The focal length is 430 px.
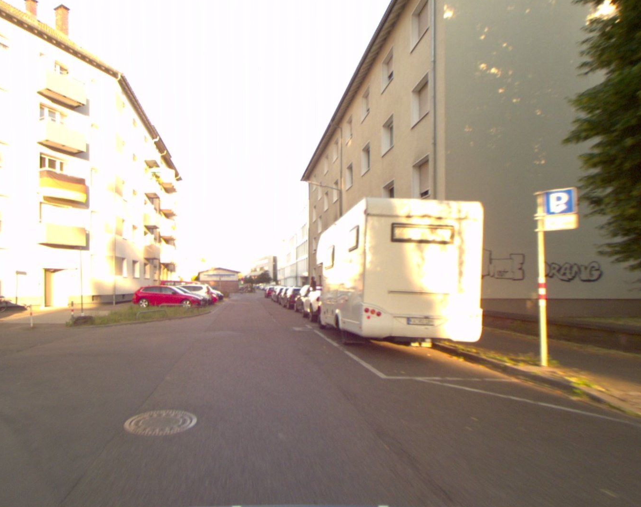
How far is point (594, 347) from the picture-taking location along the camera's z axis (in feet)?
33.7

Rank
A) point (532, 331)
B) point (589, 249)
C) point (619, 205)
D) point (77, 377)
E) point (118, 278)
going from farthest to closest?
point (118, 278), point (589, 249), point (532, 331), point (619, 205), point (77, 377)

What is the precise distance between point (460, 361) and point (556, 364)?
5.58ft

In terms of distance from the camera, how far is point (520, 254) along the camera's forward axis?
1646 cm

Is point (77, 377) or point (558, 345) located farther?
point (558, 345)

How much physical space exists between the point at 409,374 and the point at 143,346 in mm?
6601

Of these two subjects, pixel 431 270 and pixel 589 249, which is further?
pixel 589 249

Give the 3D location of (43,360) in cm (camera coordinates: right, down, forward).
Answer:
(-599, 228, 827)

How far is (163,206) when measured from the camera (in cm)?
4353

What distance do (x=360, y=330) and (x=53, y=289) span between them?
73.5ft

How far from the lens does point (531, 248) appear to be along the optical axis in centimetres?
1634

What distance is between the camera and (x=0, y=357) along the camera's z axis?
861 cm

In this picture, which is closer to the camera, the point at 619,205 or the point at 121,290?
the point at 619,205

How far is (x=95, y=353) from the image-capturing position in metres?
9.18

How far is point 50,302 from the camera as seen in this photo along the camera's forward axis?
934 inches

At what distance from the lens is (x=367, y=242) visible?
8.86 meters

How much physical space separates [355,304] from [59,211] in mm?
21829

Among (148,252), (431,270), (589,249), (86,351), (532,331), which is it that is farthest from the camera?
(148,252)

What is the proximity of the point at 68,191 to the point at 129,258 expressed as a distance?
8.68 metres

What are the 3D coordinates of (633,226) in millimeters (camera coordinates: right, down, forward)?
(6708, -531, 11266)

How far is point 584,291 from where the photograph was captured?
16767 mm

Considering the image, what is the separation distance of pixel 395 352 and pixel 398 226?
3414mm

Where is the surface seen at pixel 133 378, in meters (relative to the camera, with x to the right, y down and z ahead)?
(-3.29, 2.18, 6.98)
